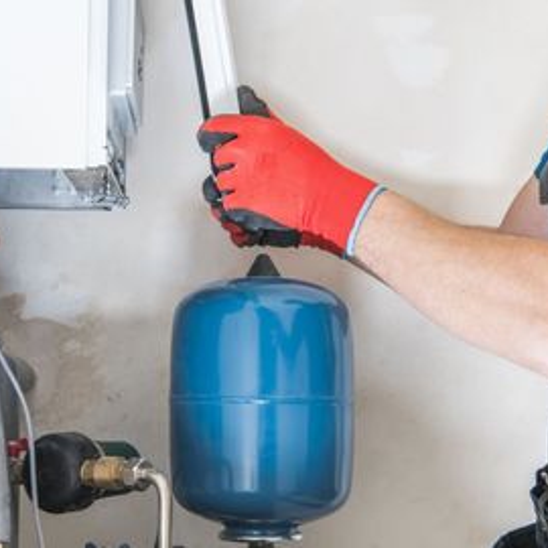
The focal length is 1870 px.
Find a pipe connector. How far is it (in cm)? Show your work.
Pixel: (116, 473)
Edges: (82, 473), (147, 473)
Span in the image = 147 - 82 = 65 px
Actual span: about 6.6 cm
Distance = focal length * actual span / span in the image = 1870 * 6.6 / 65 = 189.9 cm
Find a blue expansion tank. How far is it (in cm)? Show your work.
Pixel: (262, 404)
Edges: (260, 538), (262, 256)
Span in the image = sqrt((262 - 260)^2 + (538 - 256)^2) = 282 px
Actual span: about 29.0 cm
Distance = focal length * actual span / span in the image = 1870 * 29.0 / 282 = 192.3 cm
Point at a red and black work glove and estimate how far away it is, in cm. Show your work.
Pixel: (281, 183)
Edges: (199, 130), (354, 234)
Span in the image = sqrt((354 - 199)^2 + (234 - 130)^2) = 187 px
Actual span: about 18.9 cm
Distance = focal length * actual span / span in the image = 1870 * 18.9 / 187 = 189.0 cm
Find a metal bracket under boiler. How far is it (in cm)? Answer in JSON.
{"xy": [53, 189], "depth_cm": 218.8}
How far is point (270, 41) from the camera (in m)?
2.237
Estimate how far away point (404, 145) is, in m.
2.215
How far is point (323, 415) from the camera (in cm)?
192.5
